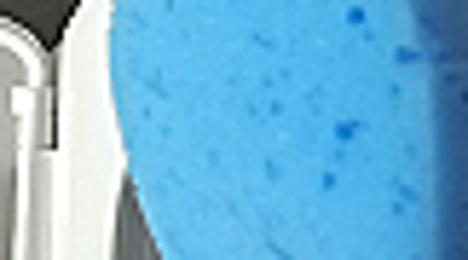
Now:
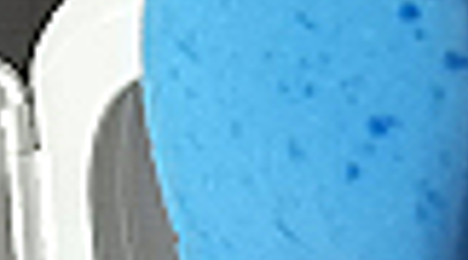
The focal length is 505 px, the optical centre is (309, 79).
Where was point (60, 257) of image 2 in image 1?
out of view
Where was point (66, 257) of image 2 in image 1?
out of view
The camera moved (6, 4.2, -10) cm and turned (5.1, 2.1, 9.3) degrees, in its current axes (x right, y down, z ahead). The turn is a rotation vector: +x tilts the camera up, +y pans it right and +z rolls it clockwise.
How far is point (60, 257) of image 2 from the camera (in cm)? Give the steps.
Same point in image 1: out of view, so can't triangulate
Estimated depth: about 40.5 cm
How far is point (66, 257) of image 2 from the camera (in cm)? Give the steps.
Same point in image 1: out of view, so can't triangulate
Estimated depth: about 40.2 cm
